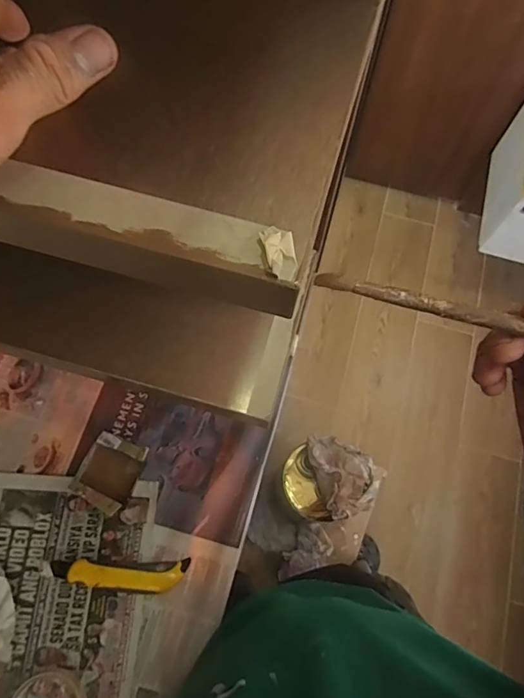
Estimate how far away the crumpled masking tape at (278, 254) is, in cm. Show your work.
Opposite edges: (272, 226), (283, 280)
Actual size across the line of sight: about 2.4 cm
Size in pixels = sqrt((283 - 272)^2 + (280 - 226)^2) = 55 px
Focal length: about 480 px
Distance from the camera = focal length * actual size / size in pixels = 480 * 2.4 / 55 = 20.9 cm
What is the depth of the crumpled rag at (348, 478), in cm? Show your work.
Opposite edges: (333, 436), (333, 520)
Actual size across the line of sight: about 16.6 cm
Size in pixels = 520 - 436 = 84 px
Distance from the camera = focal length * actual size / size in pixels = 480 * 16.6 / 84 = 94.9 cm
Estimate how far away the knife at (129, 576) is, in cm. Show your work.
Opposite edges: (50, 572), (188, 570)
Actual size across the line of sight: about 17.7 cm
Size in pixels = sqrt((188 - 50)^2 + (572 - 570)^2) = 138 px
Distance from the camera = focal length * actual size / size in pixels = 480 * 17.7 / 138 = 61.6 cm
